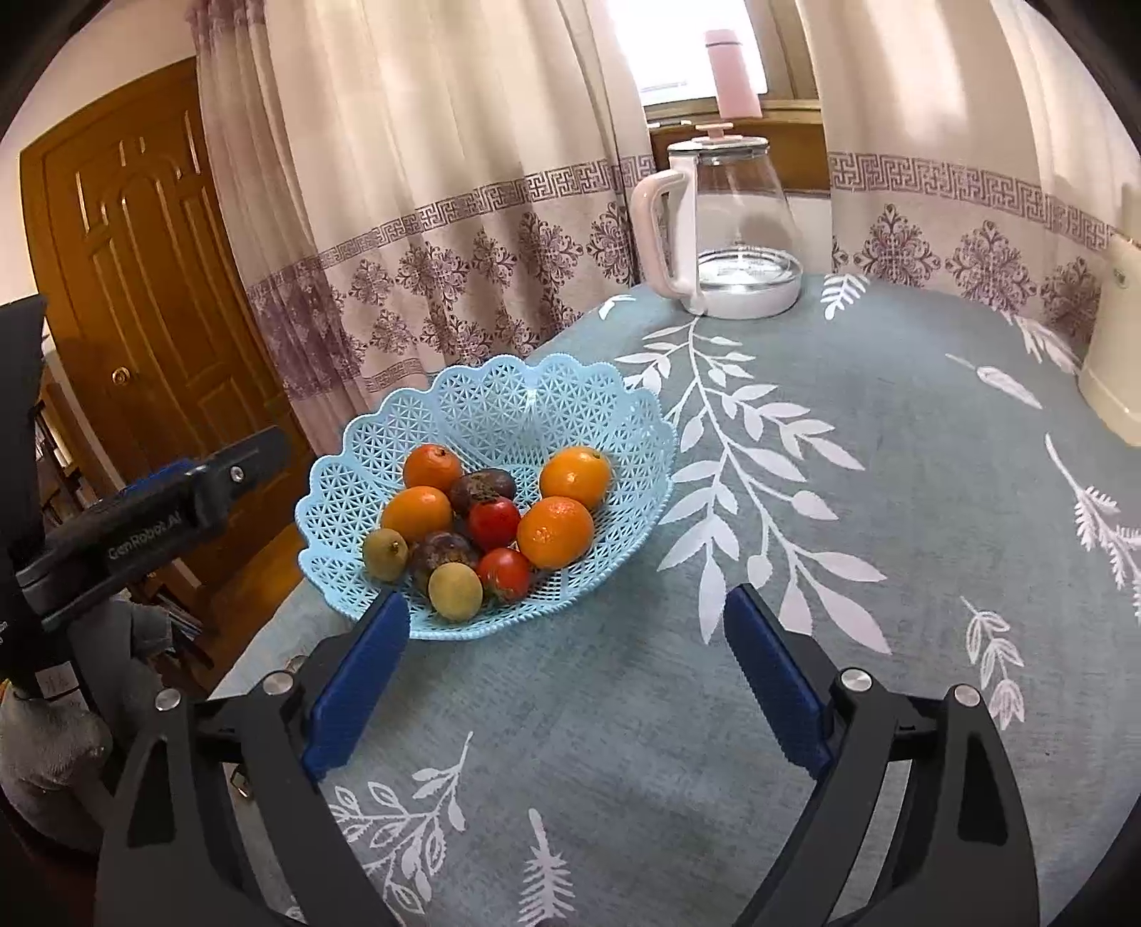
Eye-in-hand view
With the pink handle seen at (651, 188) as reference, camera depth of the red tomato-like fruit seen at (505, 571): closer.
Along the image's vertical axis, the red tomato-like fruit seen at (505, 571) is displaced from the pink handle in this direction: down.
Along the image's vertical axis, the dark brownish-purple fruit seen at (485, 484) is displaced from the pink handle in this direction: down.
